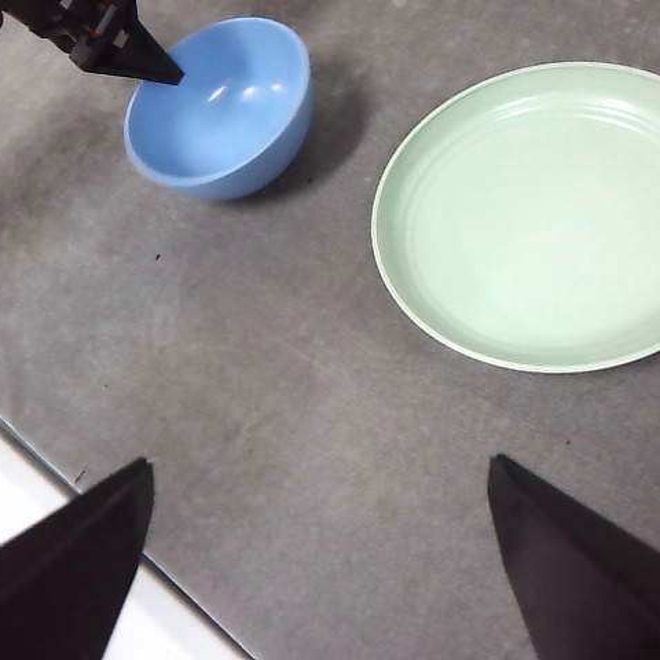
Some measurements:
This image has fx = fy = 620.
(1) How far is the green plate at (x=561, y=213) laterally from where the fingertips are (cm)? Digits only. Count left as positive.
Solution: -14.0
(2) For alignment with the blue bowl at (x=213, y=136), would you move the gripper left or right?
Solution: left
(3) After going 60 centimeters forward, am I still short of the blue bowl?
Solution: no
